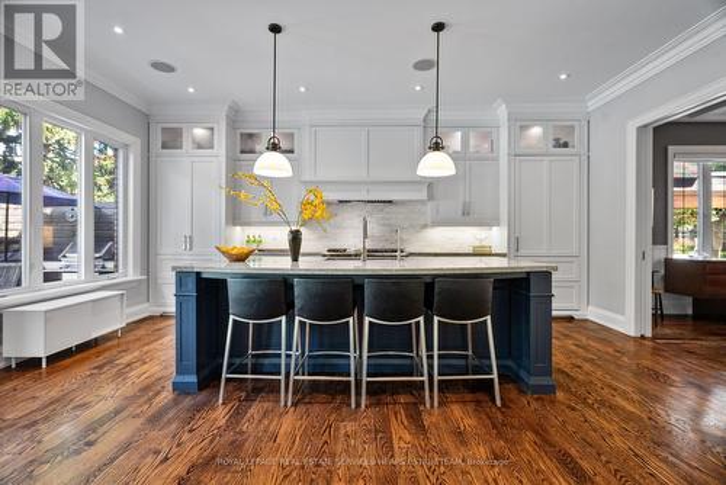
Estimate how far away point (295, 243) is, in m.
2.889
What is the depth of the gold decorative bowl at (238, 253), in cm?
276.2
